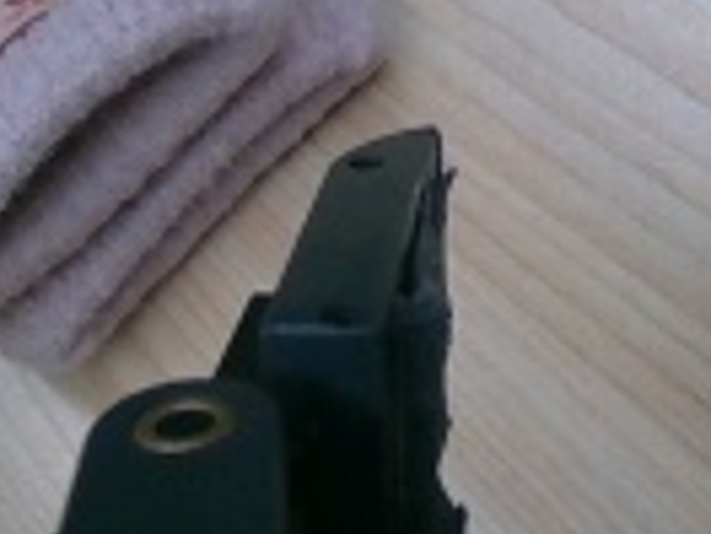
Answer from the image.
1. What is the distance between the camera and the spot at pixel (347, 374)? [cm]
Approximately 7.4cm
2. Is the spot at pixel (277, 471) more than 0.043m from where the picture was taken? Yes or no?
Yes
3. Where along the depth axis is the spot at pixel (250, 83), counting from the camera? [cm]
Approximately 18.3cm
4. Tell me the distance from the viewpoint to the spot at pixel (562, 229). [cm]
Approximately 18.1cm
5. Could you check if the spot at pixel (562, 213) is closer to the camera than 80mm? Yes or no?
No
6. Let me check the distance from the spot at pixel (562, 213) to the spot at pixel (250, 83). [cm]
Approximately 5.2cm
